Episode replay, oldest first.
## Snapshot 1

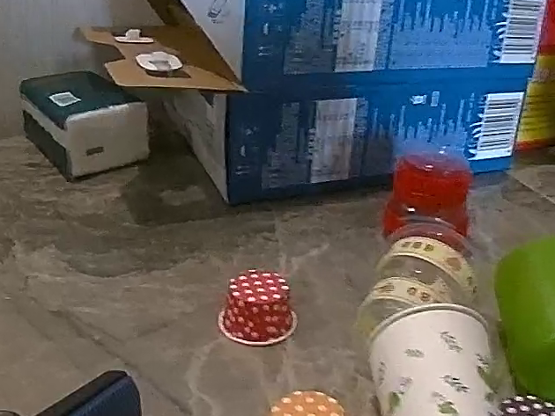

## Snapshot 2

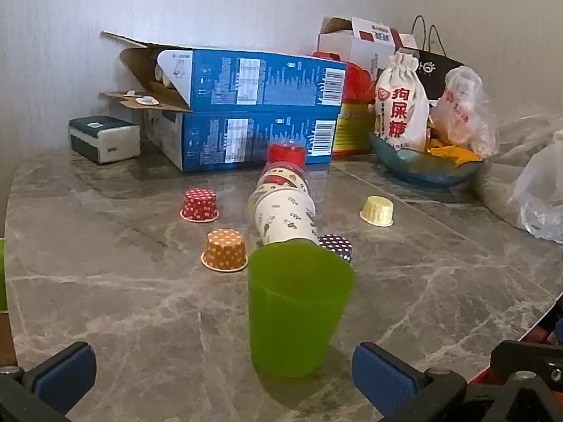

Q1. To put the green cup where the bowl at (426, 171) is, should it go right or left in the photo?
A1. right

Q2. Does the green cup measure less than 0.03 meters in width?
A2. no

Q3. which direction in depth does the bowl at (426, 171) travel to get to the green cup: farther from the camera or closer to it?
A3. closer

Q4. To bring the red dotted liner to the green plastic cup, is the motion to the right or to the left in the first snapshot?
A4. right

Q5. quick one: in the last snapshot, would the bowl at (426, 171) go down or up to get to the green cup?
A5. down

